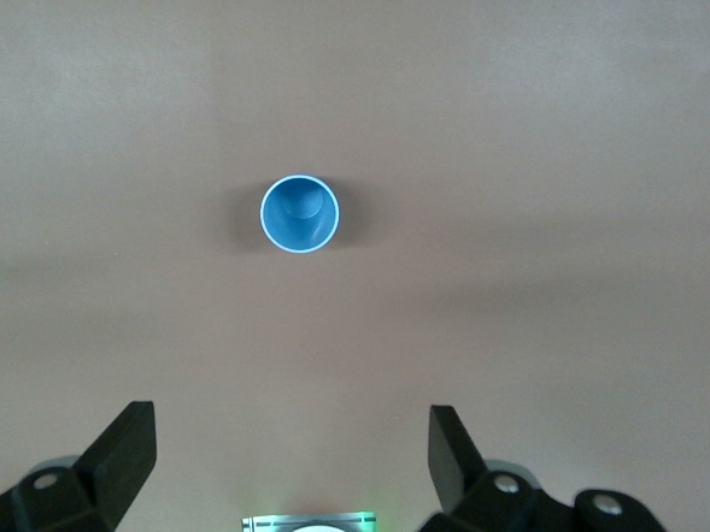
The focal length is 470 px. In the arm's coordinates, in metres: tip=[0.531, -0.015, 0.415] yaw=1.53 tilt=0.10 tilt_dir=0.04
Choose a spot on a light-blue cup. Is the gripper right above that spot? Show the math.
Light-blue cup: pixel (298, 207)
Spot straight below the gripper: (311, 222)
Error right in the picture ≈ -0.016 m
Error up in the picture ≈ 0.015 m
Picture right, in the arm's axes = (cos(yaw), sin(yaw)) = (cos(1.53), sin(1.53)) = (0.041, 0.999)
Picture up, in the arm's axes = (-sin(yaw), cos(yaw)) = (-0.999, 0.041)
Move = error right × picture right + error up × picture up = -0.016 × (0.041, 0.999) + 0.015 × (-0.999, 0.041) = (-0.016, -0.015) m
Target = tip + move = (0.531, -0.015) + (-0.016, -0.015) = (0.515, -0.030) m
Distance to move = √((-0.016)² + (-0.015)²) = 0.022 m
Lined up (within 0.02 m)? 0.022 ≥ 0.02, so no
